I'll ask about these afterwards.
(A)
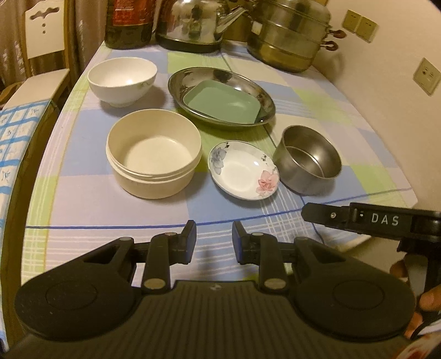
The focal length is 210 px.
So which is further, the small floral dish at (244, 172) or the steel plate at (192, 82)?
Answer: The steel plate lies farther out.
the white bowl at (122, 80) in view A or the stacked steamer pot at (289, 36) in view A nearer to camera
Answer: That would be the white bowl.
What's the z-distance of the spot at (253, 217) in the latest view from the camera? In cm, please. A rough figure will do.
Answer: I'd estimate 26 centimetres.
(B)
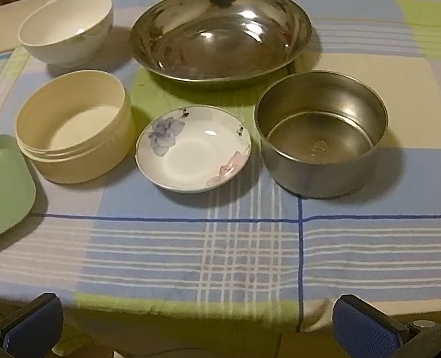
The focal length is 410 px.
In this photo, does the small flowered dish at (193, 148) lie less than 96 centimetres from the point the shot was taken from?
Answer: Yes
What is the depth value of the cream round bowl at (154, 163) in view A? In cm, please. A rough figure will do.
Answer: It's about 27 centimetres away.
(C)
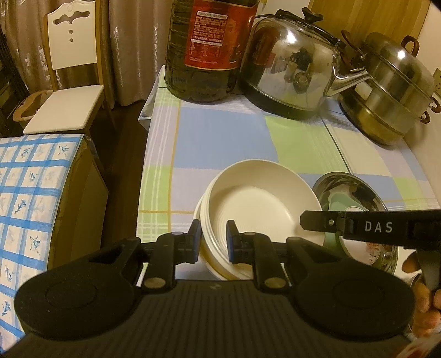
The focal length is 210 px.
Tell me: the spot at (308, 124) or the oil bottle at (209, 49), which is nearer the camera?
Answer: The oil bottle at (209, 49) is closer to the camera.
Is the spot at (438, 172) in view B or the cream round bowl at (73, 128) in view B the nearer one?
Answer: The nearer one is the spot at (438, 172) in view B.
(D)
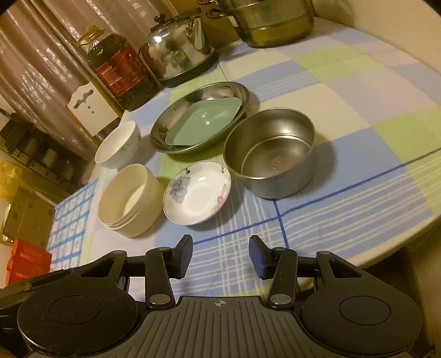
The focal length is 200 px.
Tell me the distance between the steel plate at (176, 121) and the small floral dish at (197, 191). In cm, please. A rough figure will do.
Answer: Close to 21 centimetres.
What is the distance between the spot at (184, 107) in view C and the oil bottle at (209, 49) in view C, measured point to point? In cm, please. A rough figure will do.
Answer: 12 centimetres
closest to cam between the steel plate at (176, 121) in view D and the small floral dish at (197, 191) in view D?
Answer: Closer: the small floral dish
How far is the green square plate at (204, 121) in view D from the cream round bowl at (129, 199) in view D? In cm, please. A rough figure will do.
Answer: I get 21 centimetres.
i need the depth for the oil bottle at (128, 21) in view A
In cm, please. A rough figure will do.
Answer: Depth: 42 centimetres.
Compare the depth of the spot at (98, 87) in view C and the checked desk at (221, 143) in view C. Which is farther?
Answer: It would be the spot at (98, 87) in view C.
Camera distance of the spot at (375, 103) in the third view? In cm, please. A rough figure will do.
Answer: It's roughly 39 centimetres from the lens.
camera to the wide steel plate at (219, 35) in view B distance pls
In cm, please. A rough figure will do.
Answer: The wide steel plate at (219, 35) in view B sits about 50 centimetres away.
